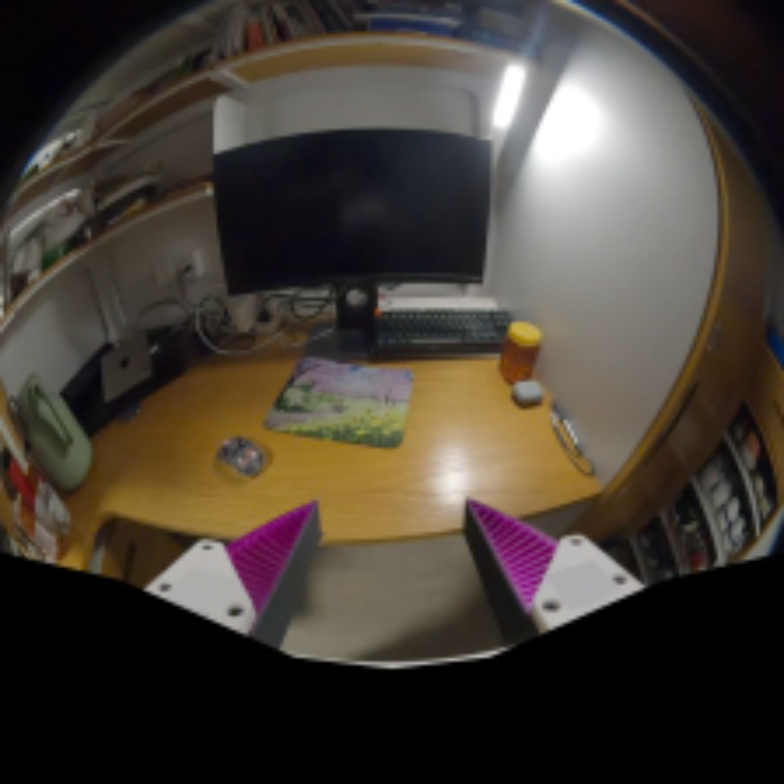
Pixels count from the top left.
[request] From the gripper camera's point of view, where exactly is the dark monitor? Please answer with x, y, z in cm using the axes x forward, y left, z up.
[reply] 49.7, 7.7, 35.0
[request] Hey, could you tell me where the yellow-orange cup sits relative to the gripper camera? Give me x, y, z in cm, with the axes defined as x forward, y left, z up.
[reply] 60.1, -27.5, 9.0
